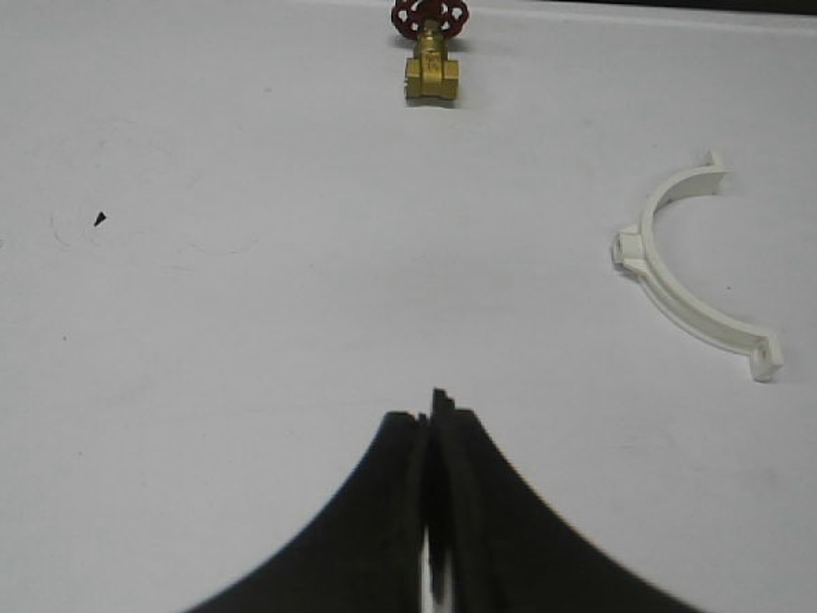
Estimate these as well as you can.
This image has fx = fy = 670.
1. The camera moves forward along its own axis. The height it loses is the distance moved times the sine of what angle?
~57 deg
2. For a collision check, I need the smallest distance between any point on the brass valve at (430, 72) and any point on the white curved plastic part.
~141 millimeters
